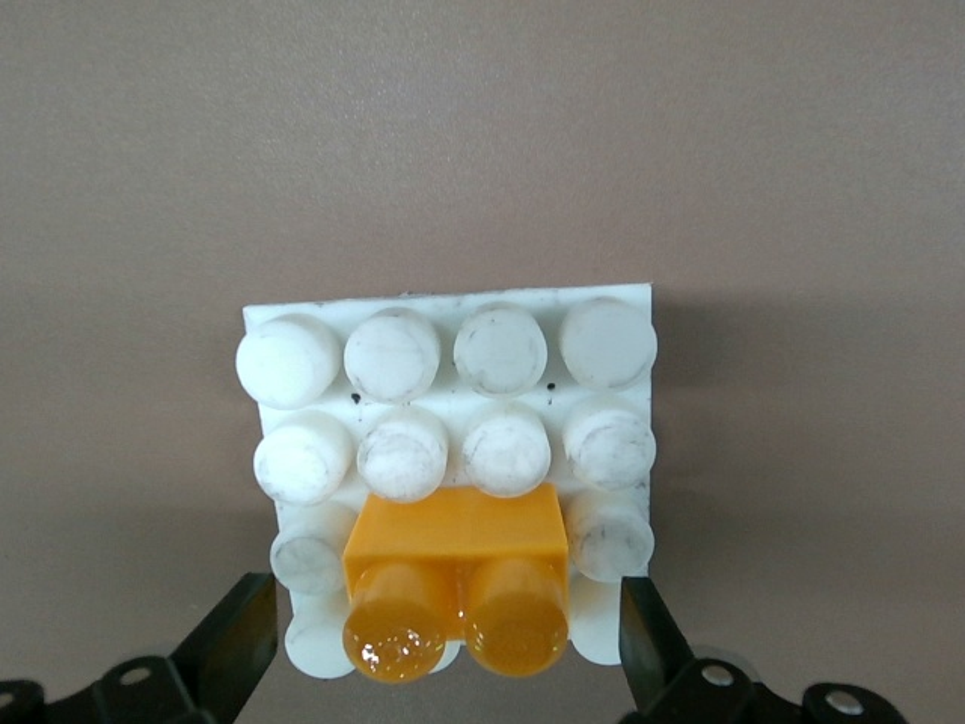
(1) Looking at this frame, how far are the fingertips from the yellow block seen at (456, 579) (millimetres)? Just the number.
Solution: 5
